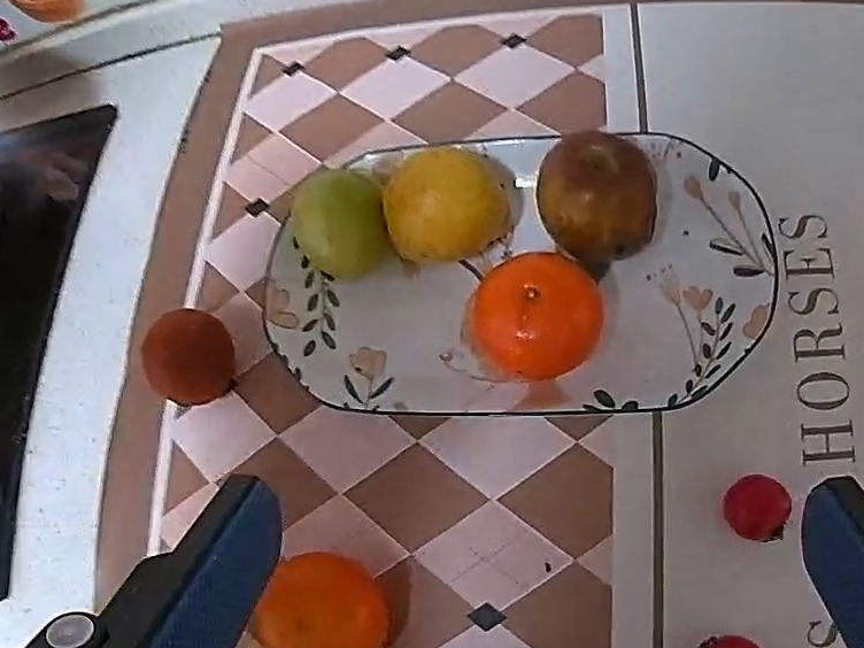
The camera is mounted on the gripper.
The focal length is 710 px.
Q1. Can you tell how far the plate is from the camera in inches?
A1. about 15.2 inches

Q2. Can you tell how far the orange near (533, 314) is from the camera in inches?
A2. about 13.0 inches

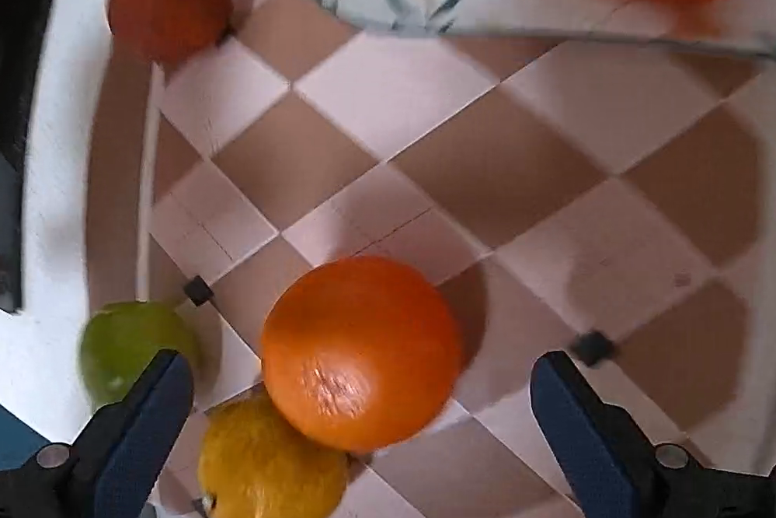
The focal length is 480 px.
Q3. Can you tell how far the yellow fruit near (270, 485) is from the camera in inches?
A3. about 5.6 inches

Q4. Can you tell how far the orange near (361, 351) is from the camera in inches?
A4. about 5.2 inches

